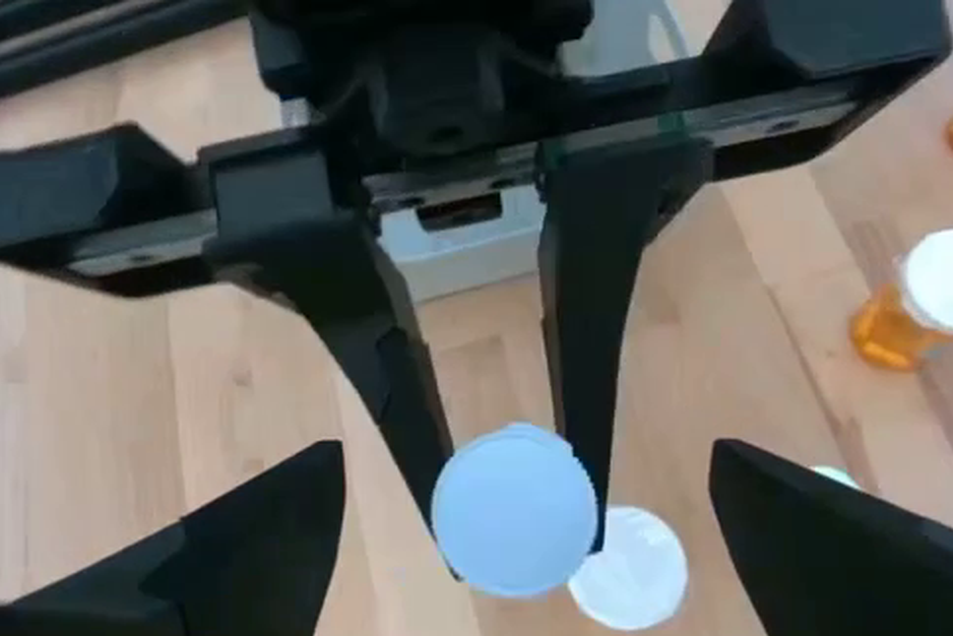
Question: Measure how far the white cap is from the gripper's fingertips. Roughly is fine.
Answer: 15 centimetres from the fingertips.

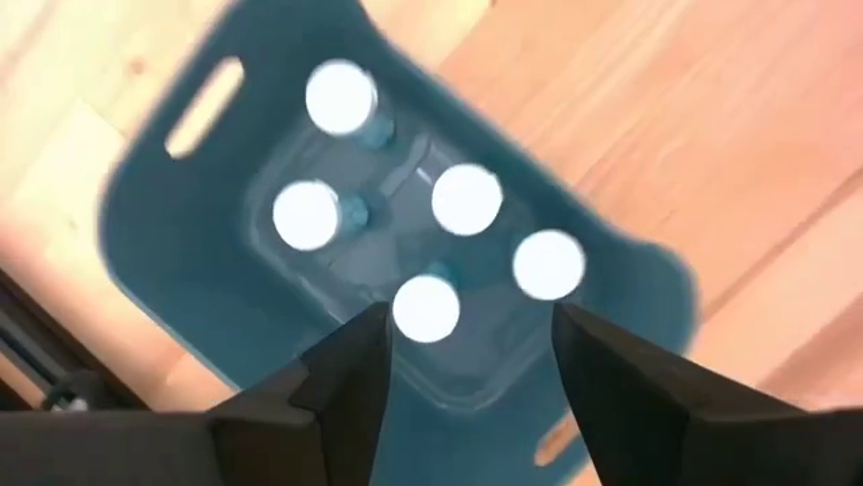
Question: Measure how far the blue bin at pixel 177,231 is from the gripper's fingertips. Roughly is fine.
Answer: 15 centimetres from the fingertips.

